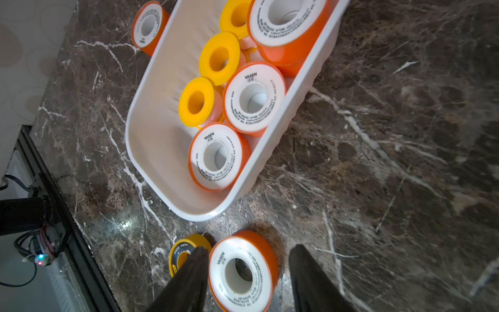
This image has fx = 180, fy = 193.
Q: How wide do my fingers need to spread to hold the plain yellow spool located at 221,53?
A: Something like 0.056 meters.
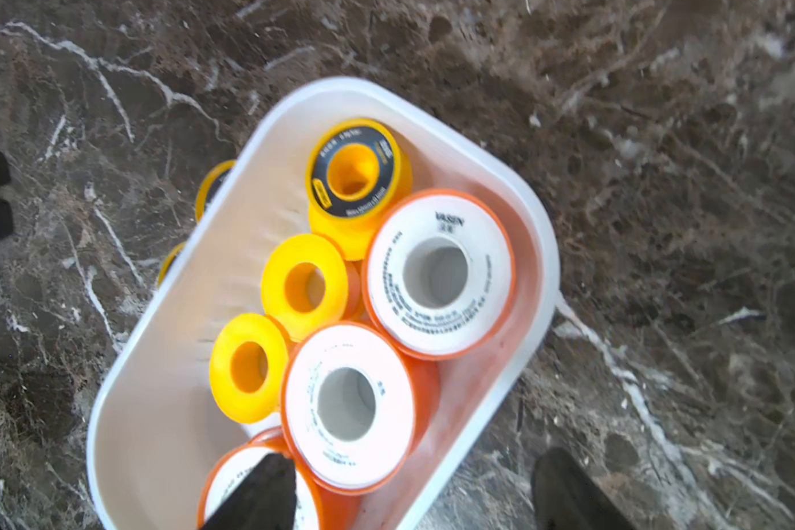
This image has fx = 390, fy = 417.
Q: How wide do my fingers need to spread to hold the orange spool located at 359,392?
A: Something like 0.072 meters.
